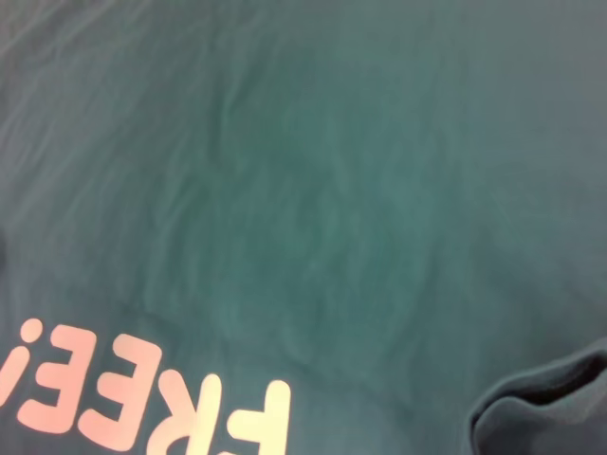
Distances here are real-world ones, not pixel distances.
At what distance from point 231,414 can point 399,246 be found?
0.11 metres

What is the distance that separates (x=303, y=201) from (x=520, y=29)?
0.487 feet

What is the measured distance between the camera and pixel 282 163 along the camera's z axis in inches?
12.61

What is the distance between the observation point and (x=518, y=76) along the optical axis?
0.30 meters

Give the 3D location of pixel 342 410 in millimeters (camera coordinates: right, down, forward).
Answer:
(15, 81, 258)

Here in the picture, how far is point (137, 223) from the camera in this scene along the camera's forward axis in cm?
33.2

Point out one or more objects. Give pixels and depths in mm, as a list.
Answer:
- lettering [143, 399]: 289 mm

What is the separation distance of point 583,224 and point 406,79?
0.12 m

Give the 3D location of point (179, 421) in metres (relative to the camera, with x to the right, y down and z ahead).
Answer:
(-0.062, 0.092, 0.279)

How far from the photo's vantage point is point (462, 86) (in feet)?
1.01

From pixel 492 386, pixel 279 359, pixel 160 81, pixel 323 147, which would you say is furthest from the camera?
pixel 160 81

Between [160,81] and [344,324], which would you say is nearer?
[344,324]

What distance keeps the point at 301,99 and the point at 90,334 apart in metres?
0.18

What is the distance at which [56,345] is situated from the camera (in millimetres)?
315

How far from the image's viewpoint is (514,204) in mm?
273

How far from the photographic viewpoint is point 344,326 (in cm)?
27.3

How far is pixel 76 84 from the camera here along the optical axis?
15.55 inches
